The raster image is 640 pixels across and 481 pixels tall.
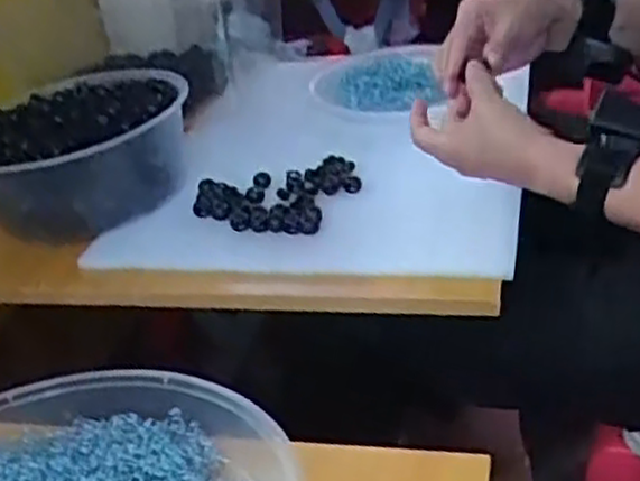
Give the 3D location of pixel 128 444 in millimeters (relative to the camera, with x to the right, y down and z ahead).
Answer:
(-102, 108, 449)

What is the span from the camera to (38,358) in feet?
2.94

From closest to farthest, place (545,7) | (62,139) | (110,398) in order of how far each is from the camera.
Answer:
1. (110,398)
2. (545,7)
3. (62,139)

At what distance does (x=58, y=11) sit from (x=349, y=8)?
57.9 cm

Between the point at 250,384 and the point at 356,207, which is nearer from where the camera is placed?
the point at 356,207

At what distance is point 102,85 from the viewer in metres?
0.87

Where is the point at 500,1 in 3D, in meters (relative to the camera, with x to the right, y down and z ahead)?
(0.157, -0.206, 0.761)

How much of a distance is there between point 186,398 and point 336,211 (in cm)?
33.9

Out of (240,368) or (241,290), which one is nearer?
(241,290)

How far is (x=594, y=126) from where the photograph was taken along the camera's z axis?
641 millimetres

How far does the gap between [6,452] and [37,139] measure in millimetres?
463

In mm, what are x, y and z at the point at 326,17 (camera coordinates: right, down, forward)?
(12, -386, 1523)

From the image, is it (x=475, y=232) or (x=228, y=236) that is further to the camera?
(x=228, y=236)

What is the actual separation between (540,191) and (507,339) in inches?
4.92

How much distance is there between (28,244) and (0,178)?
0.07 meters

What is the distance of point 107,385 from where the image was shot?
0.48 meters

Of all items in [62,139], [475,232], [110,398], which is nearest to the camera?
[110,398]

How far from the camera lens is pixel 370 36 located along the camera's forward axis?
64.03 inches

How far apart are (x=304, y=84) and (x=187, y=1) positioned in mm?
253

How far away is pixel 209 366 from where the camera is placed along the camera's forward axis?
34.83 inches

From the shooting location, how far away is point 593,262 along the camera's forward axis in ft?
2.11

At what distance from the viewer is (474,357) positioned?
0.70m

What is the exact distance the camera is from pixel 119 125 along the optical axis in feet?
2.75
